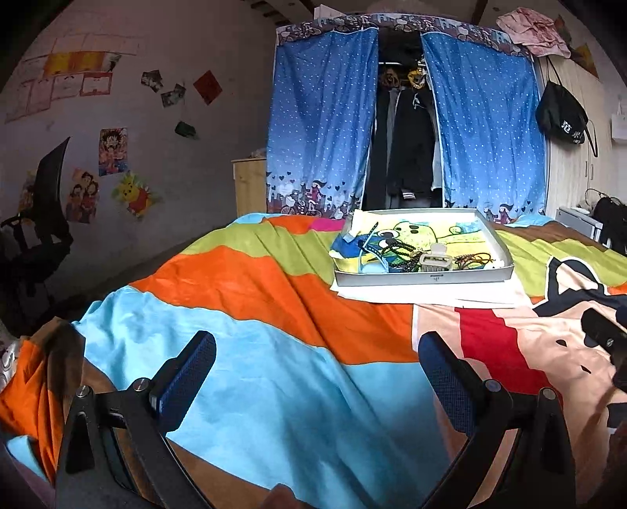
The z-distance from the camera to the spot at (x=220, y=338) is 285 mm.
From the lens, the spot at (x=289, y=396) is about 201 mm away.
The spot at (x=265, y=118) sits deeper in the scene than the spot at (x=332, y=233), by 2057 mm.
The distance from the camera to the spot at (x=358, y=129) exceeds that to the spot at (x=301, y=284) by 632 mm.
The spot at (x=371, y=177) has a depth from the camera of 1173 mm.
